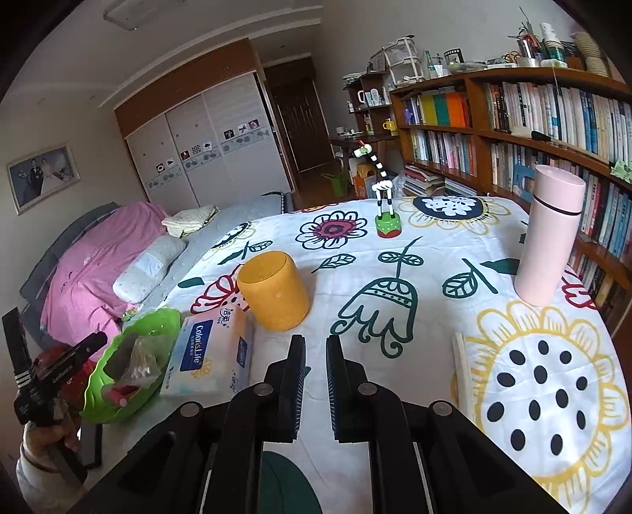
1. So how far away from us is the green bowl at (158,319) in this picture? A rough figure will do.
Roughly 0.34 metres
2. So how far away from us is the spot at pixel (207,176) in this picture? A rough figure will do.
Roughly 3.14 metres
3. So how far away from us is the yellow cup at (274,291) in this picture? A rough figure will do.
Roughly 0.26 metres
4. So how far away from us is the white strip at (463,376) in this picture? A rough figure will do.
Roughly 0.18 metres
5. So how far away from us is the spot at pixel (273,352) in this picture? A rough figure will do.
Roughly 0.27 metres
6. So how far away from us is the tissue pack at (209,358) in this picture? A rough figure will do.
Roughly 0.22 metres
